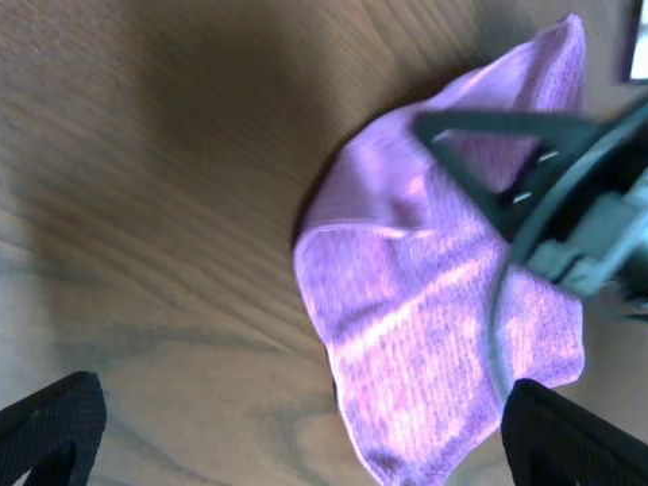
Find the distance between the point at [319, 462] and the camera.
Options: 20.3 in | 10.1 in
10.1 in
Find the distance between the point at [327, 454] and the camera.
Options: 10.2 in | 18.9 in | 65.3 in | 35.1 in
10.2 in
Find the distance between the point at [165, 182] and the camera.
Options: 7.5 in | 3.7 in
7.5 in
